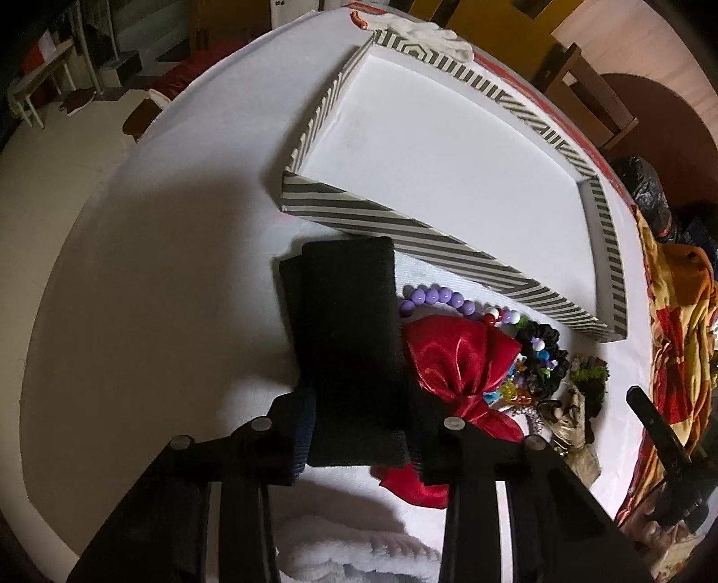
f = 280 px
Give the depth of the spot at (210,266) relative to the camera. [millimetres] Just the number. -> 127
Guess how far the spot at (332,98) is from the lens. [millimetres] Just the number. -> 141
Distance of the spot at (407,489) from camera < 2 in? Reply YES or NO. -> NO
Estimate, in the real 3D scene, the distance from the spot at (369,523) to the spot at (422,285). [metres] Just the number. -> 0.144
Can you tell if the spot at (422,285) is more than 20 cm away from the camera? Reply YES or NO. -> NO
